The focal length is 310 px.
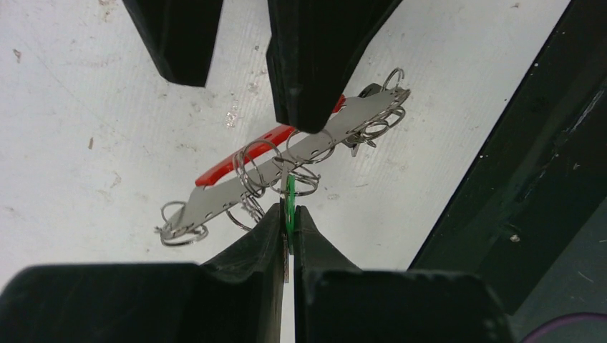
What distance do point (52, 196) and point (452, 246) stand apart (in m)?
0.416

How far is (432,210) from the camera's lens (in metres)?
0.308

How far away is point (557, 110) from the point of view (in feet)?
0.891

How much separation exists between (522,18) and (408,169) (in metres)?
0.152

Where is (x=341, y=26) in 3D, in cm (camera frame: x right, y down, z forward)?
(0.9, -3.4, 6.9)

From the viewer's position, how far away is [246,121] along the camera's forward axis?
284 millimetres

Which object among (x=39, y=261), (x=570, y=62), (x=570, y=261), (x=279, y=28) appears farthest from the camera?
(x=39, y=261)

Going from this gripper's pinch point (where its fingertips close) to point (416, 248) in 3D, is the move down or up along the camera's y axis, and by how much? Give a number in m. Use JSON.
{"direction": "down", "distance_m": 0.060}

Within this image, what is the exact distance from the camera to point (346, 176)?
29.9 centimetres

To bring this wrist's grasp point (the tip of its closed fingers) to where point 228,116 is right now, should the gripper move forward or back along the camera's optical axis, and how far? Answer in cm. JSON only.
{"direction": "forward", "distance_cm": 13.3}

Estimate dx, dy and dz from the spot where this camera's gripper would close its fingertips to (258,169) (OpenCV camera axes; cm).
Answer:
(-1.7, -2.0, 0.7)

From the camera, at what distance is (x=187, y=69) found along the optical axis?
10.5 centimetres

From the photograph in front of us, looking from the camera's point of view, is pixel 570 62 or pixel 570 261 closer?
pixel 570 62

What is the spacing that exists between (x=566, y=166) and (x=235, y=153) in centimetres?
30.9

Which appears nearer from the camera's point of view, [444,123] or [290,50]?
[290,50]

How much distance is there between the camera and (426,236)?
1.046 feet

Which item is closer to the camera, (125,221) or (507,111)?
(507,111)

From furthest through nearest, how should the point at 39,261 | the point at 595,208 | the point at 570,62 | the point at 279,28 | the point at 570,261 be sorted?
the point at 39,261 > the point at 570,261 > the point at 595,208 > the point at 570,62 > the point at 279,28

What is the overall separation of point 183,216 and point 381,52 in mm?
205

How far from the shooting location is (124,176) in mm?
305

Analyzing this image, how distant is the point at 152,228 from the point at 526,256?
394 mm

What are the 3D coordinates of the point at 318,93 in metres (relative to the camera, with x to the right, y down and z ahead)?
(0.004, -0.020, 0.074)

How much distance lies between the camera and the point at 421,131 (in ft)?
0.927

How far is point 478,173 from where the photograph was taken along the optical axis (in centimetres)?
29.4

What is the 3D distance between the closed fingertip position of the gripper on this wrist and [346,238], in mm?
187

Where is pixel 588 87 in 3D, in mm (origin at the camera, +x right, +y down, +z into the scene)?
(247, -76, 264)

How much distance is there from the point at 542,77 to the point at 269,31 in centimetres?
23.7
